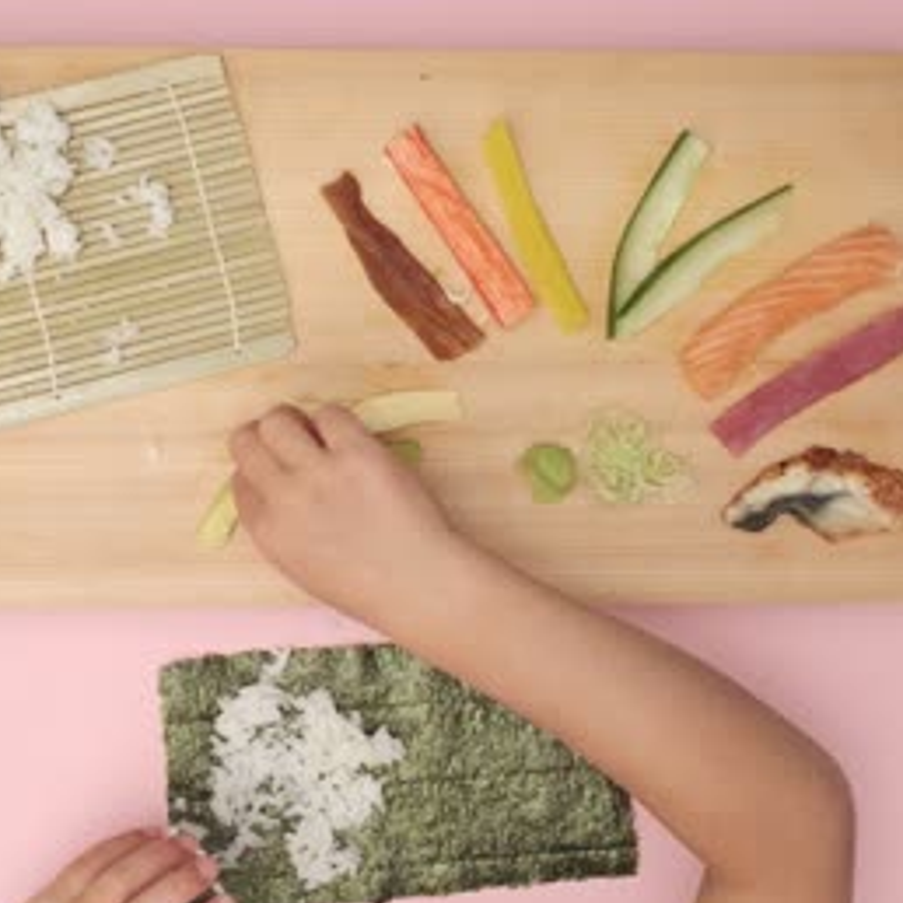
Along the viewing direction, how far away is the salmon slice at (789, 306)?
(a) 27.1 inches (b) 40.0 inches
b
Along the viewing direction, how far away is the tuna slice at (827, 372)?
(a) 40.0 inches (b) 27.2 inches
a
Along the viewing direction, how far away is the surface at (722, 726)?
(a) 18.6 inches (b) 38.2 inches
b
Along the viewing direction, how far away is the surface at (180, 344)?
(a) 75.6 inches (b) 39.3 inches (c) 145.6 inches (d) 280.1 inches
b
